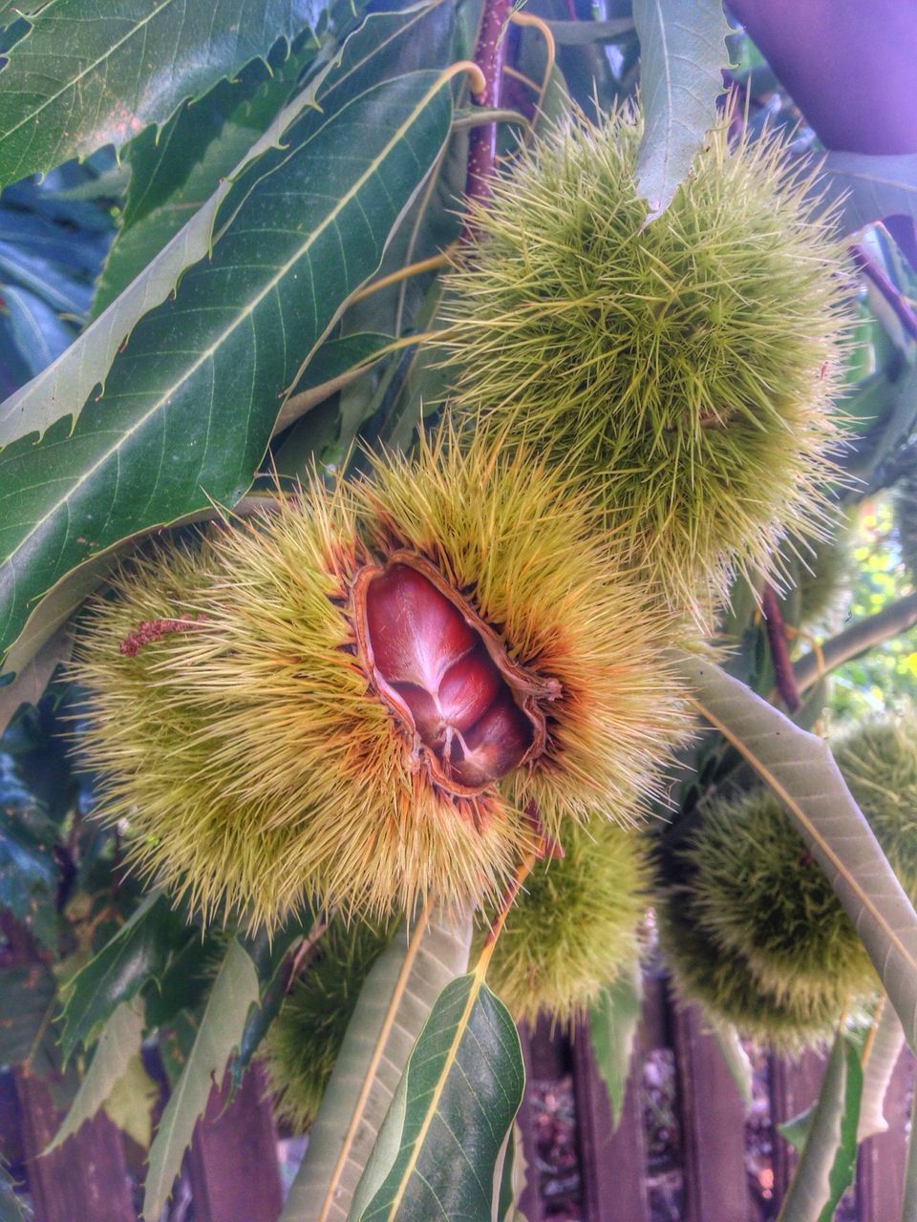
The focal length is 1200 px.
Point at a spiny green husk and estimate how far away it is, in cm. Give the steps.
Position in the image: (305, 709)
Opposite edges: (104, 777), (637, 601)
Apparent size = sqrt((637 - 104)**2 + (777 - 601)**2) = 561 px
Real size ~ 8.9 cm
Distance from the camera = focal length * real size / apparent size = 1200 * 8.9 / 561 = 19.0 cm
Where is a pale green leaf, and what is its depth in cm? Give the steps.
Position in the image: (616, 1034)
Opposite edges: (611, 1122), (623, 972)
Apparent size = sqrt((623 - 611)**2 + (1122 - 972)**2) = 150 px
Real size ~ 3.8 cm
Distance from the camera = focal length * real size / apparent size = 1200 * 3.8 / 150 = 30.4 cm
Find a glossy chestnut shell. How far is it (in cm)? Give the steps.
Position in the image: (448, 676)
Opposite edges: (372, 566), (511, 771)
Apparent size = sqrt((511 - 372)**2 + (771 - 566)**2) = 248 px
Real size ~ 4.0 cm
Distance from the camera = focal length * real size / apparent size = 1200 * 4.0 / 248 = 19.4 cm
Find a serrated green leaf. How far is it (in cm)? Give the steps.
Position in the image: (192, 162)
Opposite edges: (92, 314), (312, 43)
Apparent size = sqrt((312 - 92)**2 + (314 - 43)**2) = 349 px
Real size ~ 6.1 cm
Distance from the camera = focal length * real size / apparent size = 1200 * 6.1 / 349 = 21.0 cm
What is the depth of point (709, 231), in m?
0.189
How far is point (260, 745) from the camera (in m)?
0.179
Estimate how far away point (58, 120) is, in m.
0.179
